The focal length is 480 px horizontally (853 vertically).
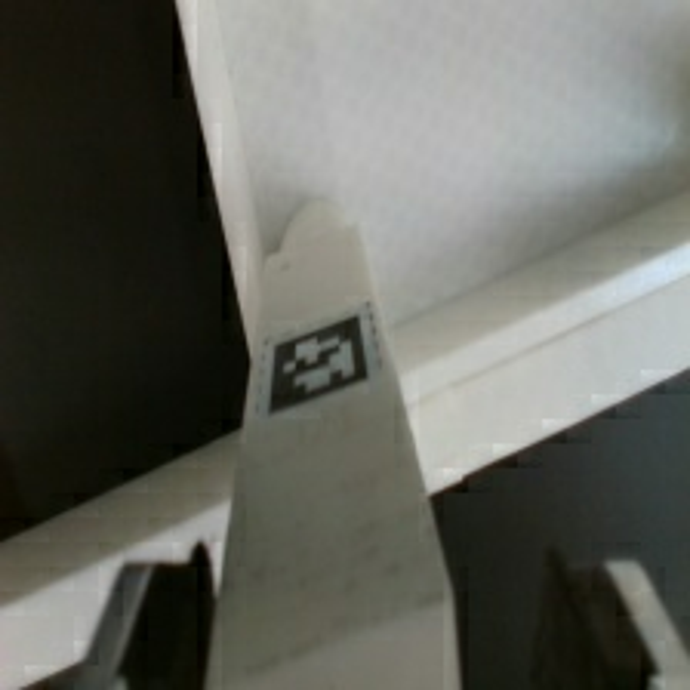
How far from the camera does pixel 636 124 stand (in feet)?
0.59

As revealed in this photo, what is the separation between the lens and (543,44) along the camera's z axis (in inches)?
6.76

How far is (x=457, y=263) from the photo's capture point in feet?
0.61

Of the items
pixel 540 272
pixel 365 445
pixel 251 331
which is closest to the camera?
pixel 365 445

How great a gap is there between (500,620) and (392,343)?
3.95 inches

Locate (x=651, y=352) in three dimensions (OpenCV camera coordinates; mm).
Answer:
(106, 3, 172)

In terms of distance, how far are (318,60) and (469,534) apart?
13.0 cm

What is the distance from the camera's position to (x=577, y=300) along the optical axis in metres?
0.17

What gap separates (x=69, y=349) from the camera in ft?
0.59

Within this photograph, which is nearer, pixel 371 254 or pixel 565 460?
pixel 371 254

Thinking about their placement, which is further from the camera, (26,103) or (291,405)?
(26,103)

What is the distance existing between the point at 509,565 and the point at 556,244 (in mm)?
85

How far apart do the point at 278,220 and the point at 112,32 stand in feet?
0.21

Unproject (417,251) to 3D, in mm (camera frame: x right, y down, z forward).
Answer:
(25, -19, 183)

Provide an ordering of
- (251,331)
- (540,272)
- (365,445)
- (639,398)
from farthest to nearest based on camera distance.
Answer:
(639,398) > (540,272) > (251,331) > (365,445)

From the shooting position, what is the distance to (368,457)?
0.269ft

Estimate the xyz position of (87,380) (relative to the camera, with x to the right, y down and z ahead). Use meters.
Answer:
(-0.099, 0.009, 0.185)

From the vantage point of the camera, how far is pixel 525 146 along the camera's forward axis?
0.586ft

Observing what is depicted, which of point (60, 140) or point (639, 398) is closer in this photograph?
point (60, 140)

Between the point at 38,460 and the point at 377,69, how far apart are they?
0.15 m

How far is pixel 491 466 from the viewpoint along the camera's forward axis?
209 millimetres

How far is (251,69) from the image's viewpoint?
0.17m
